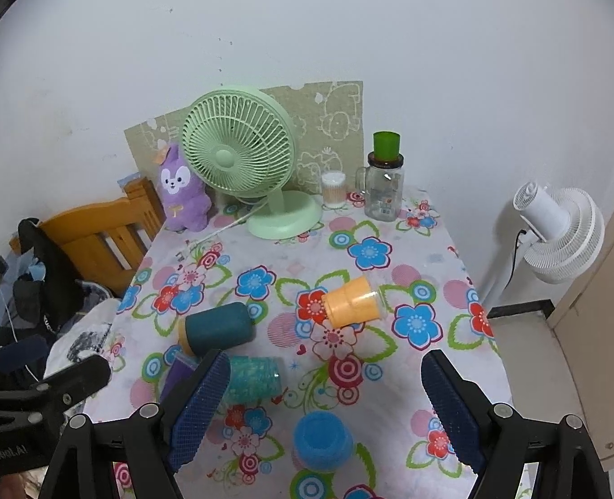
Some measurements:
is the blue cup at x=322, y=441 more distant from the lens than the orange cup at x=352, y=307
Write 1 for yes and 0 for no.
0
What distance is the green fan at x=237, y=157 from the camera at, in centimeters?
It's about 41.9 cm away.
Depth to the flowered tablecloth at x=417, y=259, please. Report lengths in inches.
19.4 in.
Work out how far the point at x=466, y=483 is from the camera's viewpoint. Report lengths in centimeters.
The camera is 20.2 cm from the point at x=466, y=483.
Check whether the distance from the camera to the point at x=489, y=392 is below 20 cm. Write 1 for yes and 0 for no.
0
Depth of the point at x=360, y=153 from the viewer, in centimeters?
I'd estimate 63.5 cm.
